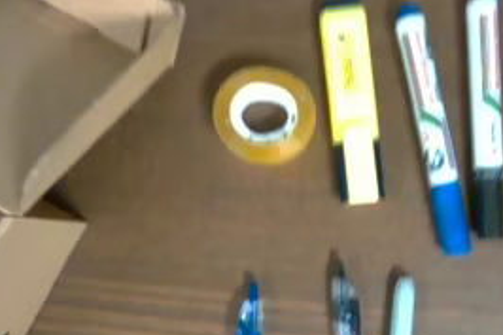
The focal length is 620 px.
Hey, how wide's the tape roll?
5.6 cm.
